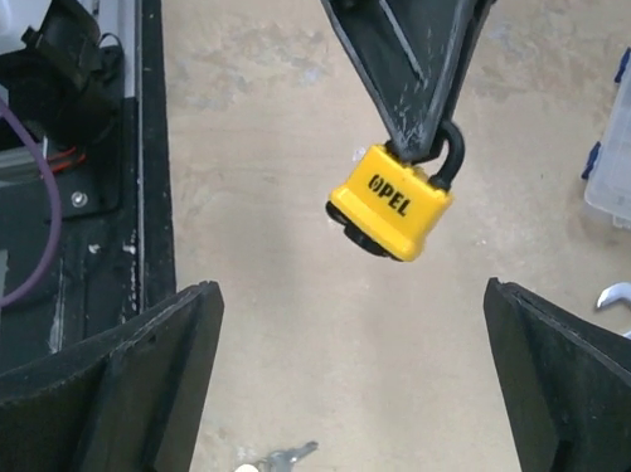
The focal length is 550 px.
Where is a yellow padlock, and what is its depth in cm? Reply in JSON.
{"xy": [389, 202], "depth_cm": 24.8}
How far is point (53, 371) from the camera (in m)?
0.086
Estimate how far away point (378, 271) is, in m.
0.464
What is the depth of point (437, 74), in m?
0.236
